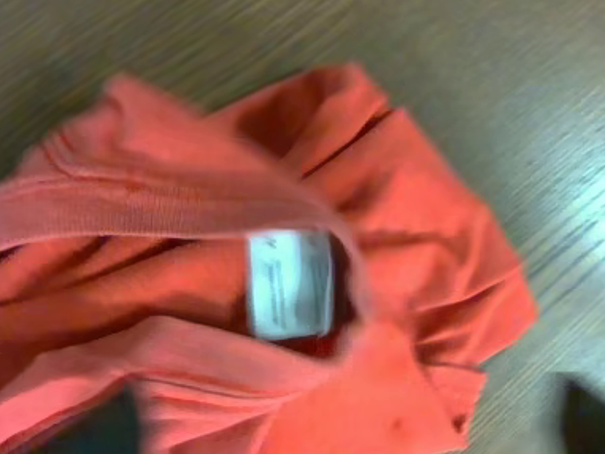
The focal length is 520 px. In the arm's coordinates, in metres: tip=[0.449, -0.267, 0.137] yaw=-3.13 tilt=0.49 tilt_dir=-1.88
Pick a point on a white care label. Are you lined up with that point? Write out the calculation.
White care label: pixel (291, 292)
Where the gripper would land: (314, 328)
Error right in the image ≈ -0.007 m
Error up in the image ≈ 0.011 m
Image right, in the arm's axes = (cos(yaw), sin(yaw)) = (cos(-3.13), sin(-3.13)) = (-1.000, -0.012)
Image up, in the arm's axes = (-sin(yaw), cos(yaw)) = (0.012, -1.000)
Move = error right × image right + error up × image up = -0.007 × (-1.000, -0.012) + 0.011 × (0.012, -1.000) = (0.007, -0.011) m
New position = tip + move = (0.449, -0.267) + (0.007, -0.011) = (0.456, -0.278) m
Length of the move = √(0.007² + (-0.011)²) = 0.013 m
Lined up (within 0.02 m)? 0.013 < 0.02, so yes
